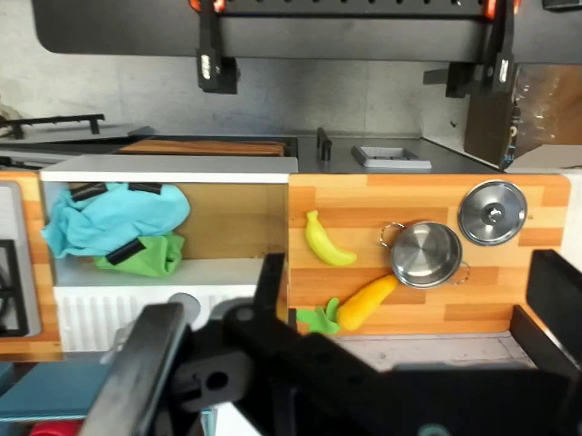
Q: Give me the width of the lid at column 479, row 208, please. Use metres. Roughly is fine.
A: 0.10 metres
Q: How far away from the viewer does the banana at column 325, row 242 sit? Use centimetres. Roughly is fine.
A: 60 centimetres
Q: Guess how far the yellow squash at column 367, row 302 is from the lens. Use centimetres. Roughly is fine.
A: 63 centimetres
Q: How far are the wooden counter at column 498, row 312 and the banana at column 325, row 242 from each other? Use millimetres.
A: 294 millimetres
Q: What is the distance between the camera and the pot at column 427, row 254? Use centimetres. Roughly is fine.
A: 64 centimetres
